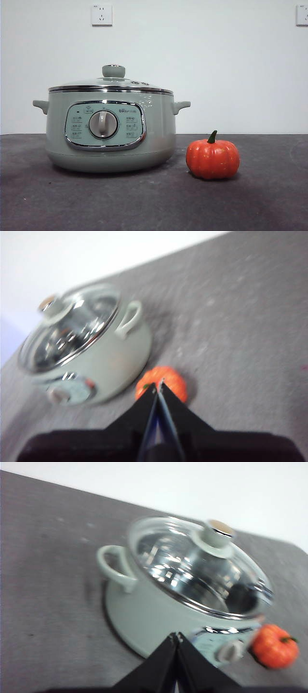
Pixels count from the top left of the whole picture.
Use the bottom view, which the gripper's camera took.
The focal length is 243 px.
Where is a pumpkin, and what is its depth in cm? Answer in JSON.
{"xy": [274, 647], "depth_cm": 43.2}
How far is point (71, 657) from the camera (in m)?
0.32
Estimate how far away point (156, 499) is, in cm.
82.8
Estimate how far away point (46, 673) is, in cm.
29.7
